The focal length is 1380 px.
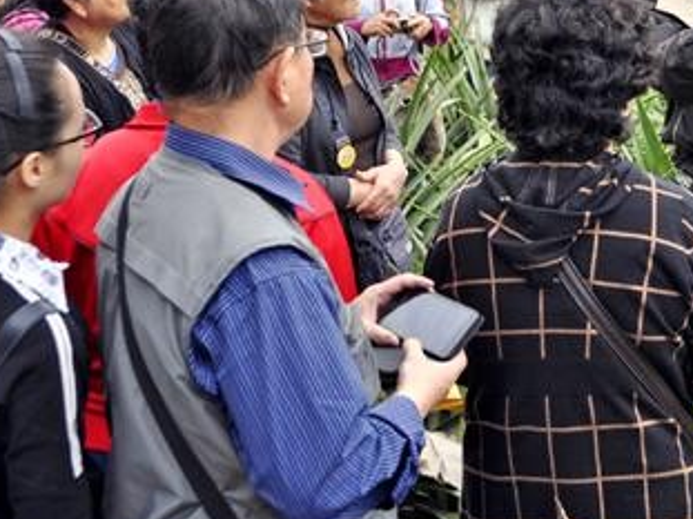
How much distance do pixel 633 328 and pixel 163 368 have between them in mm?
816

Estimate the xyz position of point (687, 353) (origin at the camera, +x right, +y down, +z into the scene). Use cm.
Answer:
(61, 17, 244)

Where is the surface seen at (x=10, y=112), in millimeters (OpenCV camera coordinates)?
(-500, -219, 2077)

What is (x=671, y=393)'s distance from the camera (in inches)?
94.5

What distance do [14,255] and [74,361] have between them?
0.19 metres

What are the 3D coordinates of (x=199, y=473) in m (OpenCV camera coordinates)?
(-0.21, 0.31, 2.01)

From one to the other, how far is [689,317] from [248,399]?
851mm

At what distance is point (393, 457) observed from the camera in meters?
1.99

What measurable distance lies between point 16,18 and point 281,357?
2.01 metres

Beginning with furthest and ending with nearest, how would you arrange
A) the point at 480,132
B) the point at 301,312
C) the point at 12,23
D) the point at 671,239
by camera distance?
1. the point at 480,132
2. the point at 12,23
3. the point at 671,239
4. the point at 301,312

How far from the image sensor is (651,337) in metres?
2.33

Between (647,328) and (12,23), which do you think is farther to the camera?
(12,23)

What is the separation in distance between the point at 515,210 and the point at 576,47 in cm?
30

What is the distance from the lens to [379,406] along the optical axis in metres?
2.05

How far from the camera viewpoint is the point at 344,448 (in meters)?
1.94

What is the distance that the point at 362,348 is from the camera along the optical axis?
215 centimetres

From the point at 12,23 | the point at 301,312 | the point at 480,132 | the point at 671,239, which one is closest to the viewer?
the point at 301,312

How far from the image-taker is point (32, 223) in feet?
7.10

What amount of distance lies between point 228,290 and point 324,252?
0.59 m

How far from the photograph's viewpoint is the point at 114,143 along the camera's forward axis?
2.56 m

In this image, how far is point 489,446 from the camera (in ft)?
8.22

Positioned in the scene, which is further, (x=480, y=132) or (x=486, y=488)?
(x=480, y=132)

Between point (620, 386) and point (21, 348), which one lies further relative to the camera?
point (620, 386)
